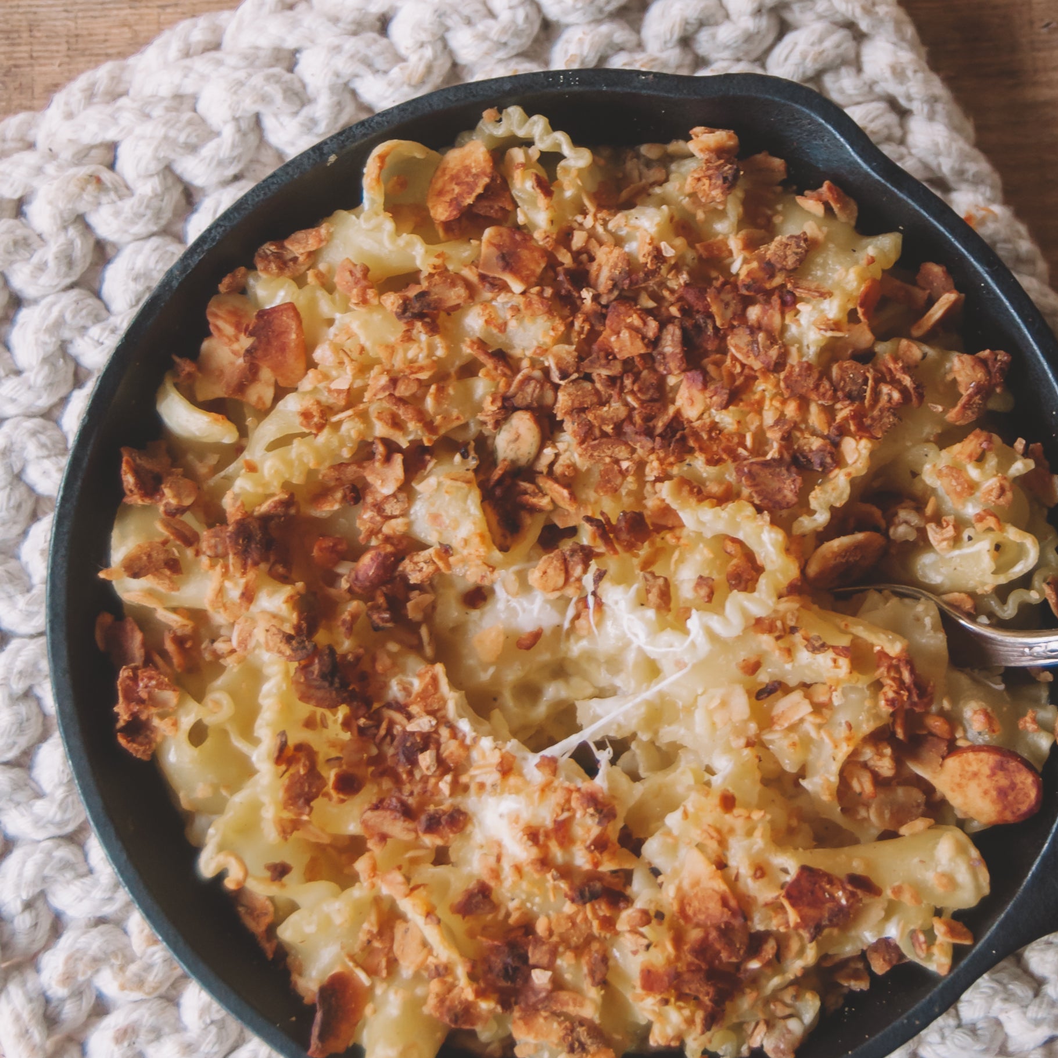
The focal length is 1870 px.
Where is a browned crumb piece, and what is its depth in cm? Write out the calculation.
Location: (989, 784)
Opposite edges: (936, 772), (1042, 798)
Size in the image = sqrt((1042 - 936)^2 + (798 - 772)^2) = 109 px
Real size: about 2.1 cm
Depth = focal length * real size / size in the image = 1870 * 2.1 / 109 = 36.0 cm
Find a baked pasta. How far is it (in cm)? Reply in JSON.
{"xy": [581, 608], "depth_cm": 36.4}
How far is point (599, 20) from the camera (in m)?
0.411
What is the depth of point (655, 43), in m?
0.410
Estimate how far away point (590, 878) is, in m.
0.356
